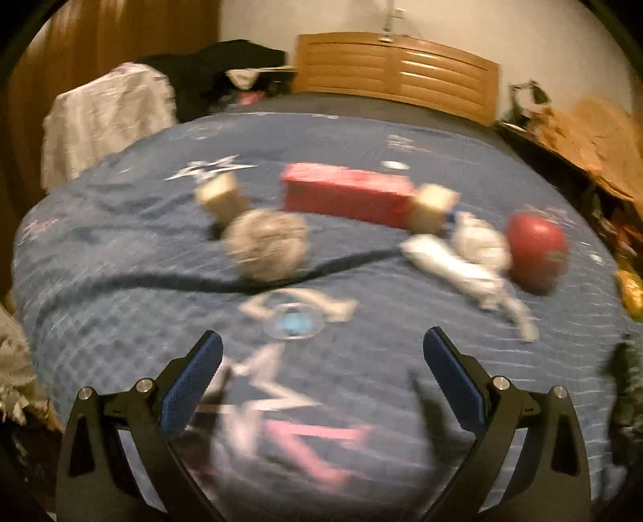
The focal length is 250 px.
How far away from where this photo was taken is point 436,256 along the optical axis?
189 millimetres

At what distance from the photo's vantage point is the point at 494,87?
1047mm

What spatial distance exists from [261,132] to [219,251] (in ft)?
1.65

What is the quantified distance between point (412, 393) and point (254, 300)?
11.6 cm

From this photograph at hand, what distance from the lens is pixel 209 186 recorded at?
20.3 centimetres

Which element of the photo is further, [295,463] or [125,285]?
[125,285]

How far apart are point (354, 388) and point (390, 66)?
1.91m

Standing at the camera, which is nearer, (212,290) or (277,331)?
(277,331)

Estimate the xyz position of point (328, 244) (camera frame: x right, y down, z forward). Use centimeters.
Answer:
(0.4, -1.9, 20.9)

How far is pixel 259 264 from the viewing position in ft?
0.53

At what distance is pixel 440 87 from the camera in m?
1.22

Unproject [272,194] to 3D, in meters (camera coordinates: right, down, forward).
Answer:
(-0.060, -0.084, 0.275)

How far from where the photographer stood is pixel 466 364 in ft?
0.25

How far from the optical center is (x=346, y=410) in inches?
4.29

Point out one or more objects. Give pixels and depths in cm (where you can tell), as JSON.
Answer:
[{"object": "red ball", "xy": [537, 251]}, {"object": "beige wad", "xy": [265, 251], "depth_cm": 15.8}, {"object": "red carton", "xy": [348, 195], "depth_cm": 23.4}, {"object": "bedspread", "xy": [121, 301], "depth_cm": 14.0}]

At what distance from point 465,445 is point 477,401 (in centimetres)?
6.3

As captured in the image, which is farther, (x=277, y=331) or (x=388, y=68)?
(x=388, y=68)

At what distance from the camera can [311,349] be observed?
0.14 meters
